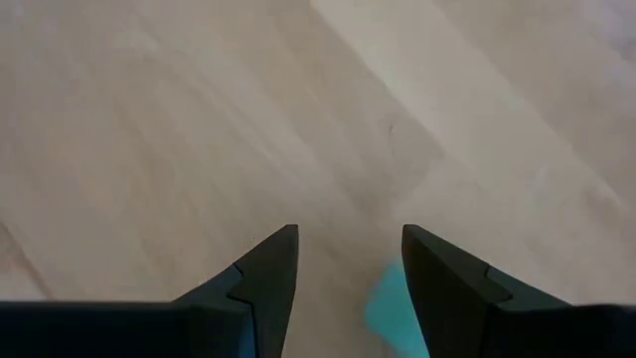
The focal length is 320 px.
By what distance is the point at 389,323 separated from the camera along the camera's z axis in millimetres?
146

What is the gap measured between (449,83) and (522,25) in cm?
4.6

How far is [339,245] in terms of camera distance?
0.151 metres

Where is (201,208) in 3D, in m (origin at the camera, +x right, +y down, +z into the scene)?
(-0.057, 0.013, 0.157)

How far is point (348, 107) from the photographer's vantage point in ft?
0.517

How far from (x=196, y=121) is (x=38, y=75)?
0.091 metres

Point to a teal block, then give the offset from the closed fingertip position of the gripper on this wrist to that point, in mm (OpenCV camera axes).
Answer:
(393, 304), offset (23, 38, 37)

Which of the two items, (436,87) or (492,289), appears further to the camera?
(436,87)

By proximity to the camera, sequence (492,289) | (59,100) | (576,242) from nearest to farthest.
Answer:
(492,289), (576,242), (59,100)

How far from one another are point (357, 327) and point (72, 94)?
7.29 inches

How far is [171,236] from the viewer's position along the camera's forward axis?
0.156 m

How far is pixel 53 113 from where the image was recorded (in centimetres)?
16.6

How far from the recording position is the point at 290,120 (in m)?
0.159

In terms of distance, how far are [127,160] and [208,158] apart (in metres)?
0.042

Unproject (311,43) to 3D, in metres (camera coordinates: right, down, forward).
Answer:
(-0.004, -0.069, 0.162)

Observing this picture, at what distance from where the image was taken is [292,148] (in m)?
0.157

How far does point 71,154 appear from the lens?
0.536 feet
